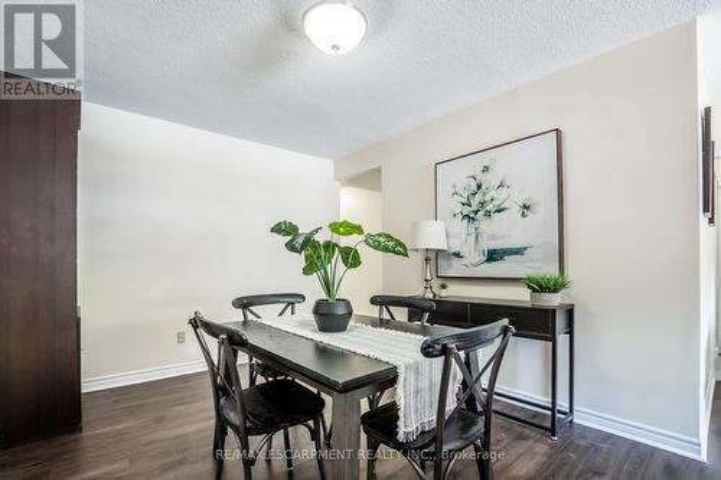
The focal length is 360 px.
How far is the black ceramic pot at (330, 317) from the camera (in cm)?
190.0
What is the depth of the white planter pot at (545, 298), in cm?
227.9
